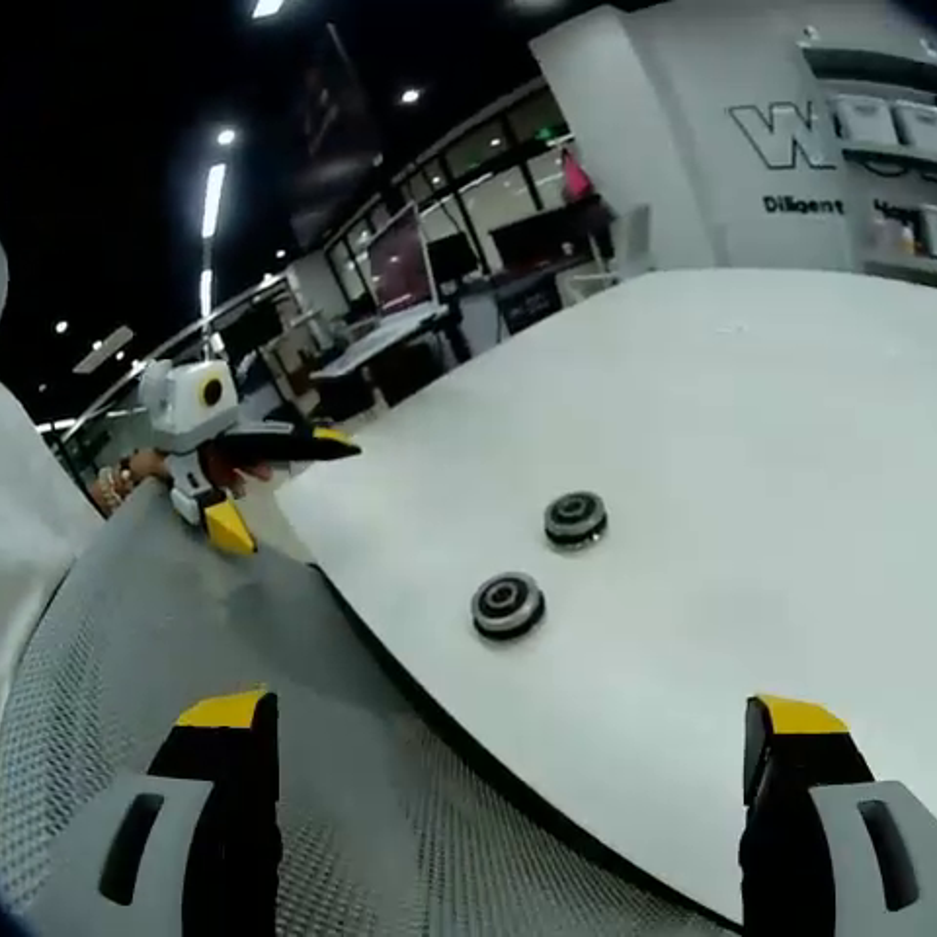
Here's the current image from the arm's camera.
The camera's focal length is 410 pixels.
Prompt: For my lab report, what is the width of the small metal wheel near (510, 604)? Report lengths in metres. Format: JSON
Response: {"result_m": 0.042}

